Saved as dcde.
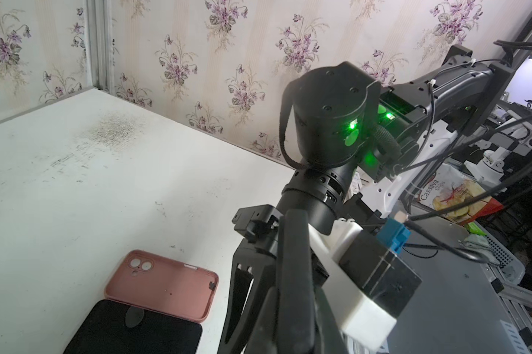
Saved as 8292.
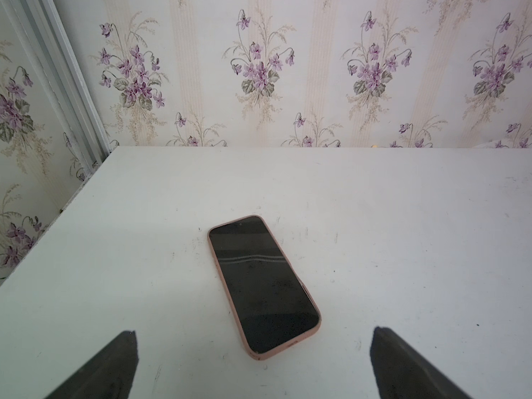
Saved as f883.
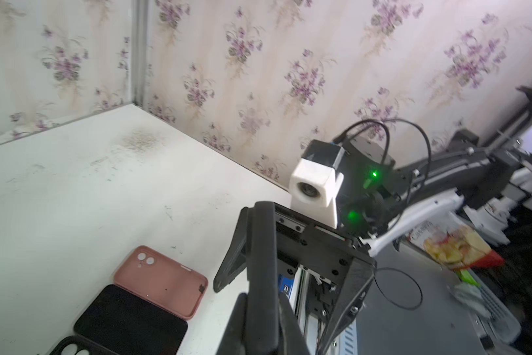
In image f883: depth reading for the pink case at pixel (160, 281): 398mm
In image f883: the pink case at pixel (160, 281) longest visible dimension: 154mm
